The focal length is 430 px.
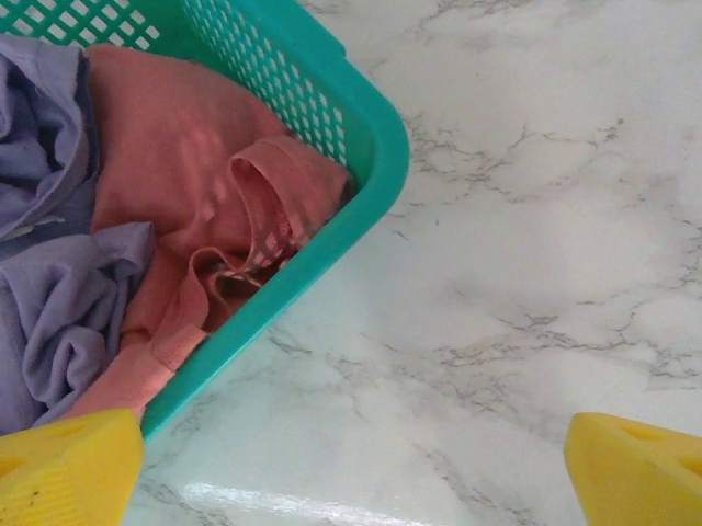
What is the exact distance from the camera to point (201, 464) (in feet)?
0.926

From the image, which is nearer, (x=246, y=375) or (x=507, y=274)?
(x=507, y=274)

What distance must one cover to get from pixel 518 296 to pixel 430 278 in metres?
0.052

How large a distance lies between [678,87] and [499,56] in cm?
10.3

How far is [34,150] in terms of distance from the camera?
238 millimetres

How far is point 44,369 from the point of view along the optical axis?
0.685 ft

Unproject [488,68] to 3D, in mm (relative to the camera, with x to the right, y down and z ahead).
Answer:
(87, -126, 272)

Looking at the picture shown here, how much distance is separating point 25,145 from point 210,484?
231 mm

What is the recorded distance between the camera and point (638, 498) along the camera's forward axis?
0.233 feet

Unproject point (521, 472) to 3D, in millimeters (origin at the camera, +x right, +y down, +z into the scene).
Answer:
(97, 118, 244)

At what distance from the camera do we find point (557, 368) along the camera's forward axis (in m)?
0.246

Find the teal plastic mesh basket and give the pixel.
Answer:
(373, 121)

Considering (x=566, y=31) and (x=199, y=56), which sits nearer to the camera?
(x=566, y=31)

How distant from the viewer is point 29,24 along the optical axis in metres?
0.243

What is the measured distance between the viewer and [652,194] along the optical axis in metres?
0.245

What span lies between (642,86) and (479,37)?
100mm

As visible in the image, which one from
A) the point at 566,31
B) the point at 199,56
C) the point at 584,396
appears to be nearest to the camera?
the point at 584,396

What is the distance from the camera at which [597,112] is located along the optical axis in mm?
256
